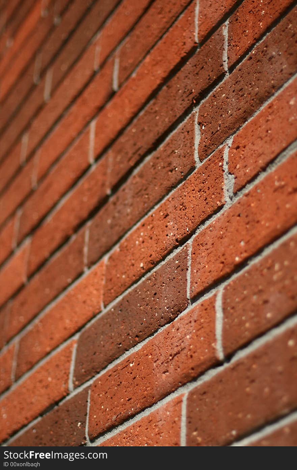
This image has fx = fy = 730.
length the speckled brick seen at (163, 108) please 18.0 cm
